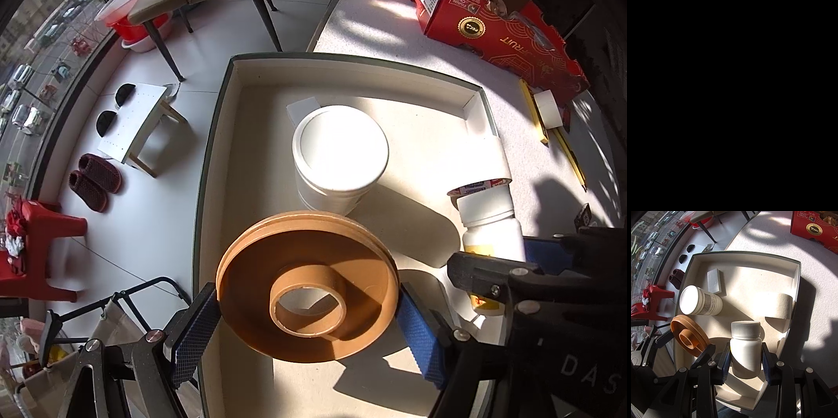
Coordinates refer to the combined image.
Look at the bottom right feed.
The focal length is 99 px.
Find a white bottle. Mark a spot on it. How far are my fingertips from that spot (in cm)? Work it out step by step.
Where the fingertips would meet: pixel (746, 347), depth ≈ 12.9 cm
White bottle: pixel (745, 349), depth ≈ 9.4 cm
Forward = object depth - fingertip depth = 9.4 - 12.9 = -3.5 cm
Right of the fingertips ≈ -0.2 cm
Down from the fingertips ≈ -0.7 cm
Straight-line distance = sqrt(forward^2 + right^2 + down^2) = sqrt((-3.5)^2 + (-0.2)^2 + (-0.7)^2) = 3.6 cm
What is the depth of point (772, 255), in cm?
12.0
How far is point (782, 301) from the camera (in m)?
0.104
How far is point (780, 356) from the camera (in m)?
0.128
